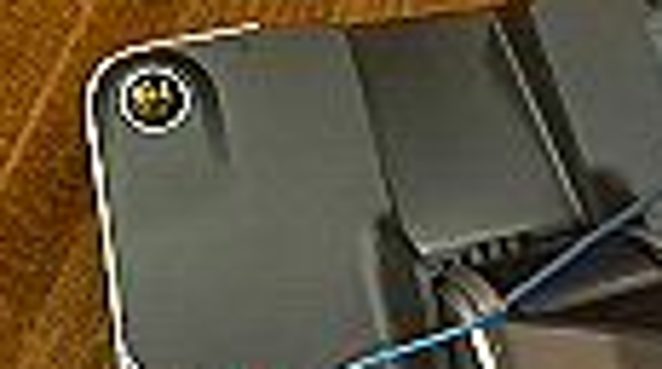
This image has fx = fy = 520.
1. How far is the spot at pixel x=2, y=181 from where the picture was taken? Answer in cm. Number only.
66.7
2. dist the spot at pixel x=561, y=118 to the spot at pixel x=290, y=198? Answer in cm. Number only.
27.0
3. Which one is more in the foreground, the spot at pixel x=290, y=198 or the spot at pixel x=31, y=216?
spot at pixel x=290, y=198
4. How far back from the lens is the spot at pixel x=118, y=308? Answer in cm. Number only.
39.7
